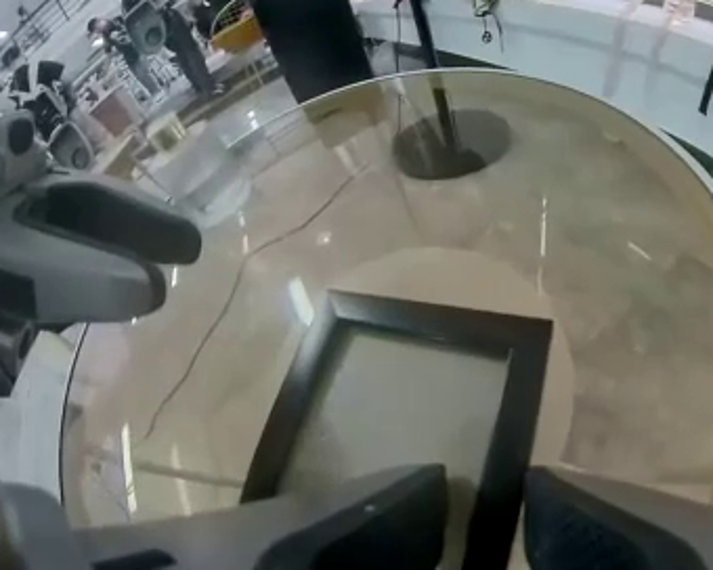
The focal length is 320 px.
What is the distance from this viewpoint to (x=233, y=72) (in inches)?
111.85

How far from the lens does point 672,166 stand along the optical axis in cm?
13.5

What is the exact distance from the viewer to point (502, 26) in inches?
37.75

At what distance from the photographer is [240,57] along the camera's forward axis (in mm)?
2813

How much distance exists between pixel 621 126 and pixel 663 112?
0.792 meters

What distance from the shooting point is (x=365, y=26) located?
2.103 meters

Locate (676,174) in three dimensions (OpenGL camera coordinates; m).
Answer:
(0.202, 0.083, -0.132)

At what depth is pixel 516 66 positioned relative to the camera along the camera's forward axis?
1026 mm

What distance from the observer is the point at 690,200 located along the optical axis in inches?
4.71

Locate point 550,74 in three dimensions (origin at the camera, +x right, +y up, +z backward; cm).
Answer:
(62.8, 80.3, -88.9)

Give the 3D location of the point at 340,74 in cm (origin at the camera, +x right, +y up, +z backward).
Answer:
(-14.2, 104.0, -150.1)

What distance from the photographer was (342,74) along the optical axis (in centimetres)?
150.3

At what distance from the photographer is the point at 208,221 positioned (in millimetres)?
316
